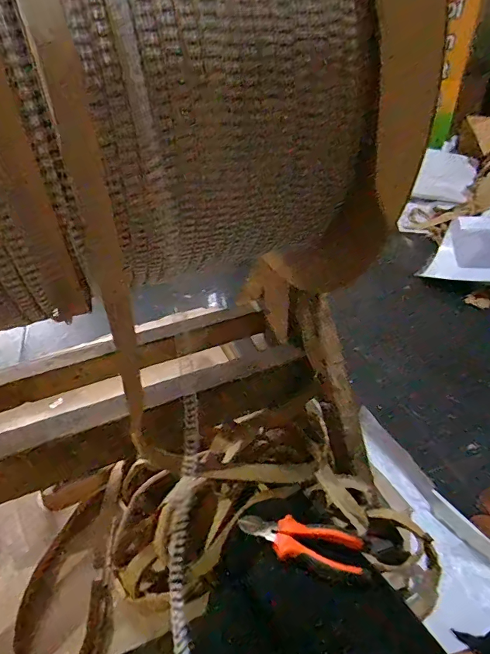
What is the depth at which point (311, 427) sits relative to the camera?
678 mm

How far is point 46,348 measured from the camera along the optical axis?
3.418 feet

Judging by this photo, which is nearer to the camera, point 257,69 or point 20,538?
point 257,69

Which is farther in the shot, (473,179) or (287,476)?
(473,179)

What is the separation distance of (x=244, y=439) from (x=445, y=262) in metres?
1.057

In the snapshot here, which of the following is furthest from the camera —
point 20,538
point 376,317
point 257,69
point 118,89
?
point 376,317

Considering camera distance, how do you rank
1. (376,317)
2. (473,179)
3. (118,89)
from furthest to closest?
1. (473,179)
2. (376,317)
3. (118,89)

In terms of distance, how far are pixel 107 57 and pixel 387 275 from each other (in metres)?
1.060

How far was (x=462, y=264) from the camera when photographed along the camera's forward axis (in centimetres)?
140.8

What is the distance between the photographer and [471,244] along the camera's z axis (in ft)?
4.514

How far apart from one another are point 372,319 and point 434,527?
0.520m

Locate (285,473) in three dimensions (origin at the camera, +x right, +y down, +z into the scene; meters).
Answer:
(0.063, 0.231, 0.685)

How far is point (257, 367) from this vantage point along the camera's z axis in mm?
709

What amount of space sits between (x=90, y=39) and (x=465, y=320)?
43.00 inches

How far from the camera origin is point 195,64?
31.8 centimetres

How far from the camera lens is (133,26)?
0.968ft

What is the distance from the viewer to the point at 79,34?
0.285m

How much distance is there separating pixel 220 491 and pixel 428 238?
1154 millimetres

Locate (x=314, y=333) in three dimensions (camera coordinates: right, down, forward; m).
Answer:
(0.105, 0.010, 0.656)

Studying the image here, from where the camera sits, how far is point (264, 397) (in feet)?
2.294

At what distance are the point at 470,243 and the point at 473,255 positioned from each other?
0.040 m

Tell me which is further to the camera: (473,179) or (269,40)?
(473,179)

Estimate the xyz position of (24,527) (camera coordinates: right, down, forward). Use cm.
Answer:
(-36.8, 33.5, 72.6)
